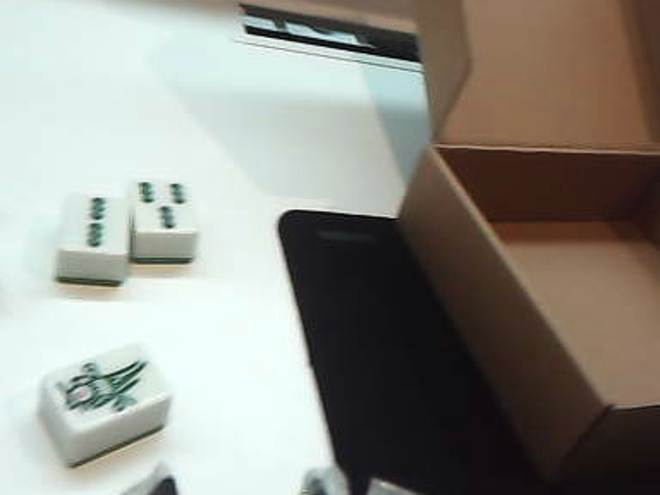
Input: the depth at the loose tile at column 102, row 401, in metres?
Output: 0.310 metres
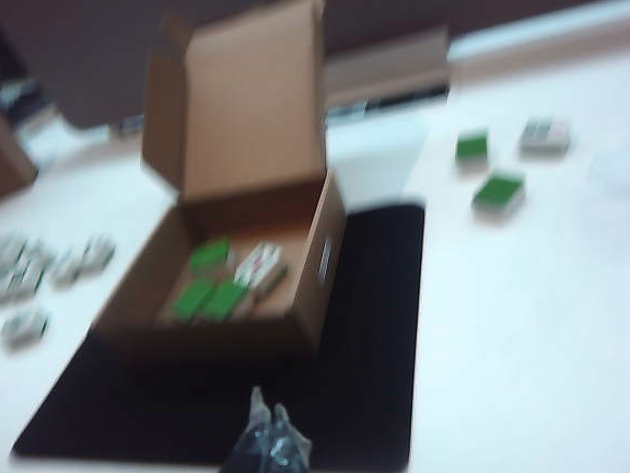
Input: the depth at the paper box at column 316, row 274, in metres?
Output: 0.435 metres
